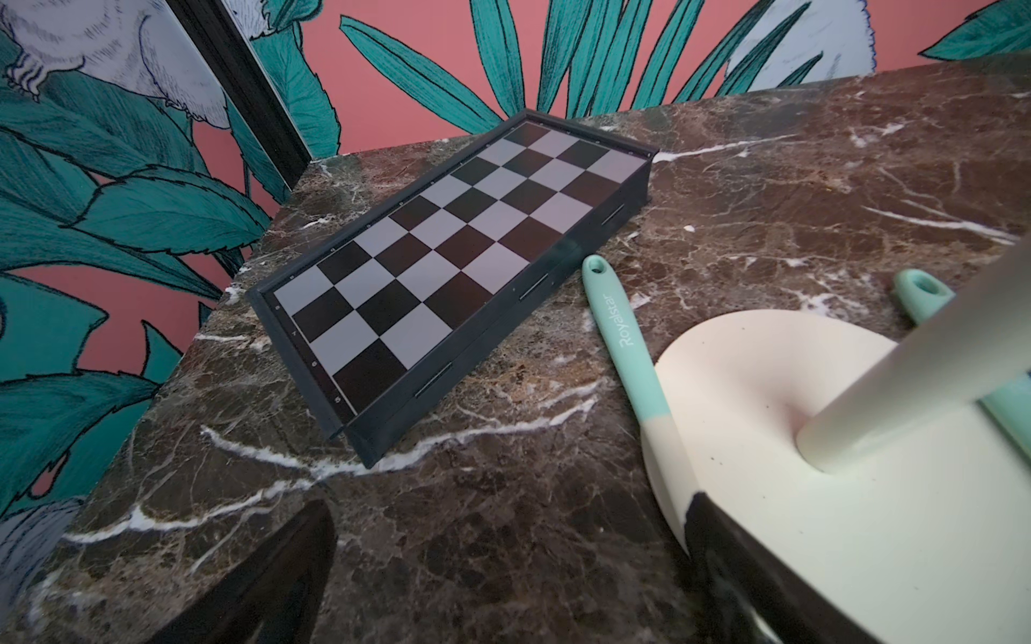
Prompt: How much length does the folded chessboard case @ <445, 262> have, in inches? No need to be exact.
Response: 10 inches

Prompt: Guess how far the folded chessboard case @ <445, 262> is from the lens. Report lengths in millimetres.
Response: 208 millimetres

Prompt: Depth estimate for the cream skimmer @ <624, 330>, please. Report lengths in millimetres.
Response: 189 millimetres

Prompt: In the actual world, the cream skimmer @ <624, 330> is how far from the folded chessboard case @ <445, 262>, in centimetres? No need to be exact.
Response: 10 centimetres

